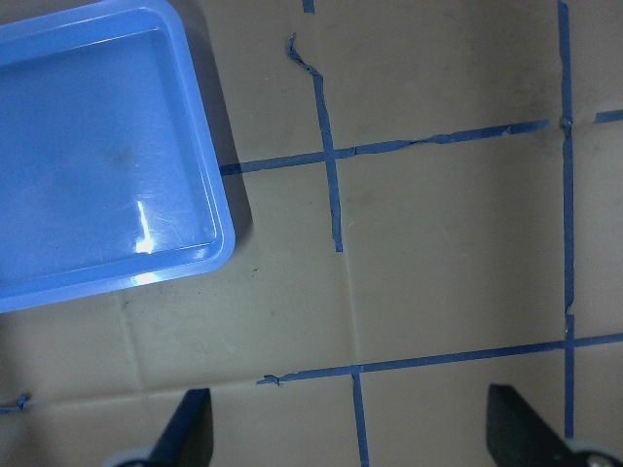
In this picture, how far from the camera is the surface at 241,161?
(1) 0.460 meters (2) 0.189 meters (3) 0.295 meters (4) 0.121 meters
1
Which of the surface at 93,419 and the surface at 568,141 is the camera farther from?
(1) the surface at 568,141 (2) the surface at 93,419
2
I'd like to know the distance between the surface at 423,26 and the surface at 4,376.
(1) 1.038 meters (2) 0.594 meters
2
